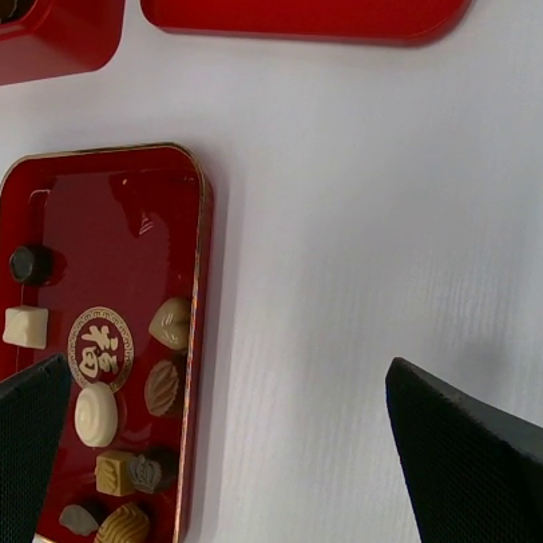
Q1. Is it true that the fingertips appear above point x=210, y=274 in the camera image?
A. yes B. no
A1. B

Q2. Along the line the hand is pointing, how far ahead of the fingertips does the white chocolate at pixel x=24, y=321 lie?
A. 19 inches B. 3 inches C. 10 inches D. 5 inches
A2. D

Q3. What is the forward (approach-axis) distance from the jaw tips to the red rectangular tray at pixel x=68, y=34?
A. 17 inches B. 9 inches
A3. B

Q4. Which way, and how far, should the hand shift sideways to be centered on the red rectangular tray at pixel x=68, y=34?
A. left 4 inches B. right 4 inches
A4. A

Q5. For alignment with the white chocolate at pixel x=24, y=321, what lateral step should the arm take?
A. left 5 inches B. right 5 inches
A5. A

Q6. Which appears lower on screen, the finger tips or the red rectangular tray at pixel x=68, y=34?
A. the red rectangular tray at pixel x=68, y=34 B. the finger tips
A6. B

